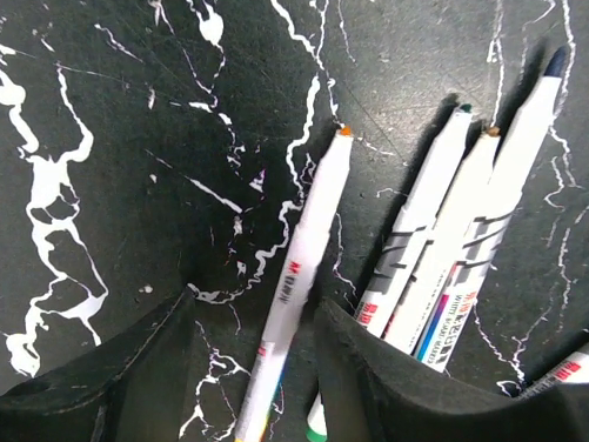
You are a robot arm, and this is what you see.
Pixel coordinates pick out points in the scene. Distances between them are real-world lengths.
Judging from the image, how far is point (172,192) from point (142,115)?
About 0.9 inches
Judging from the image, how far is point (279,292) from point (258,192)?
About 1.3 inches
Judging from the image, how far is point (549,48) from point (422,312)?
About 3.1 inches
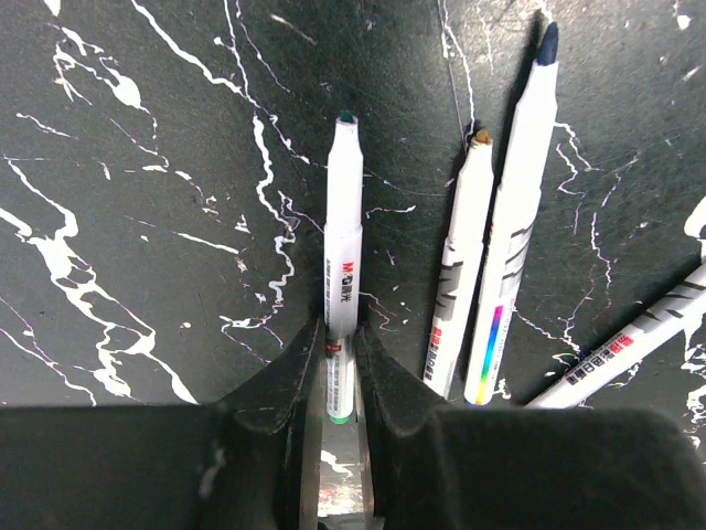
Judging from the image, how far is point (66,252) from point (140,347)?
About 1.9 inches
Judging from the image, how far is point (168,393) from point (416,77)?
About 6.3 inches
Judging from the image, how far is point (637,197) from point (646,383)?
About 3.8 inches
